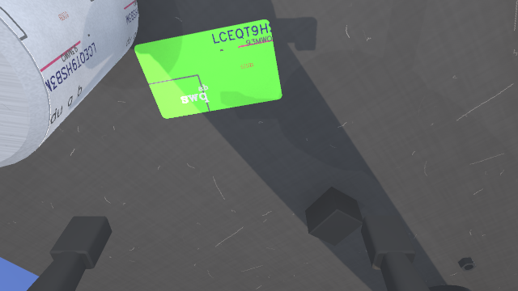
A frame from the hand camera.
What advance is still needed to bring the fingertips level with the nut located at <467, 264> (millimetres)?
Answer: 138 mm
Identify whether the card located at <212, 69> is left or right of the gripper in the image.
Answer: Left
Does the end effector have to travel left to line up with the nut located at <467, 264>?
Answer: No
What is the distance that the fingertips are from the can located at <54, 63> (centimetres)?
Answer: 8.2 cm
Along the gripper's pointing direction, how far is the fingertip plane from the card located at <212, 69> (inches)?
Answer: 5.2 in
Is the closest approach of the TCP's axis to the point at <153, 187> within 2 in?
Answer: No
